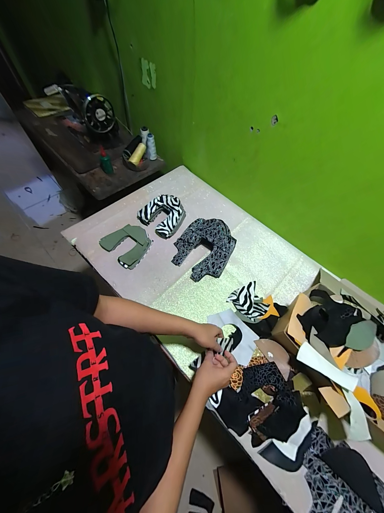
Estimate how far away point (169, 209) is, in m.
0.708
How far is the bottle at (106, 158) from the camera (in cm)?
85.2
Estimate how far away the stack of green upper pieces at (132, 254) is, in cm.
68.8
